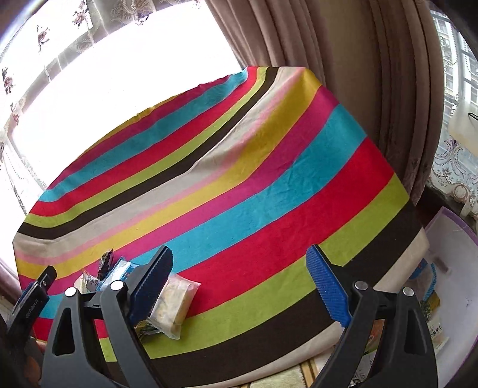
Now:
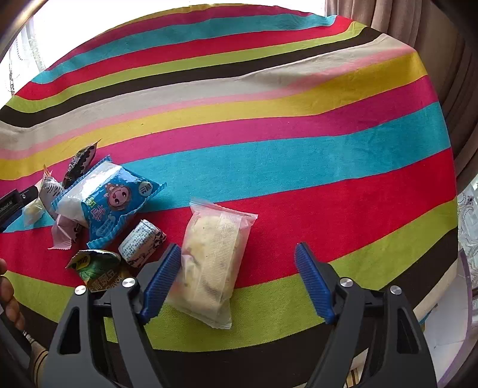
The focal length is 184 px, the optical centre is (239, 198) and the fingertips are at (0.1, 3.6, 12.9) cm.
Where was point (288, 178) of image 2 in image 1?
[224, 241]
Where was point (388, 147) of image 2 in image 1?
[307, 176]
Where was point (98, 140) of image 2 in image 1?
[113, 245]
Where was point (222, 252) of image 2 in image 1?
[177, 300]
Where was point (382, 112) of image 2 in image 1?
[293, 150]
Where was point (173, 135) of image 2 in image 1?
[157, 233]
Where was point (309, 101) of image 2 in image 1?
[239, 170]
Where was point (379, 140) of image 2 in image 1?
[297, 175]
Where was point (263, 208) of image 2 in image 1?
[208, 266]
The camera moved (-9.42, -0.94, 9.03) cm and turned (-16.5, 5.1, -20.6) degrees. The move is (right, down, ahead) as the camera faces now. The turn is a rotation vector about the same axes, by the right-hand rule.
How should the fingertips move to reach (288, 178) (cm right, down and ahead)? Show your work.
Match in image 1: (224, 241)
Lens distortion: small
Corrected for the turn = (224, 241) rotated by (16.5, -5.1, 20.6) degrees = (203, 178)
Parallax in x = 203 - 288 = -85 px
Pixels from centre = 203 - 239 = -36 px
Depth = (focal length · move right - pixels from centre · move ahead) / parallax = (184 · (-9.42) - (-36) · 9.03) / (-85) = (-1733.28 - (-325.08)) / (-85) = -1408.2 / (-85) = 16.6 cm
Right of the camera = (x - centre x) · depth / focal length = (288 - 239) · 16.6 / 184 = 4.4 cm
Down from the camera = (y - centre y) · depth / focal length = (178 - 198) · 16.6 / 184 = -1.8 cm
Offset = (right, down, depth) - fingertips = (4.4, -1.8, 16.6) - (0.1, 3.6, 12.9) = (4.3, -5.4, 3.7) cm
If I closed now, would that point be between the fingertips? no
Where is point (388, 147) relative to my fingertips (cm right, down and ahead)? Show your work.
Match in image 1: (307, 176)
Lens distortion: too large to triangulate
Depth ≈ 17.6 cm
Right of the camera ≈ 19.5 cm
Down from the camera ≈ -6.6 cm
Offset = (right, down, depth) - fingertips = (19.5, -6.6, 17.6) - (0.1, 3.6, 12.9) = (19.4, -10.2, 4.7) cm
If I closed now, would that point be between the fingertips? no
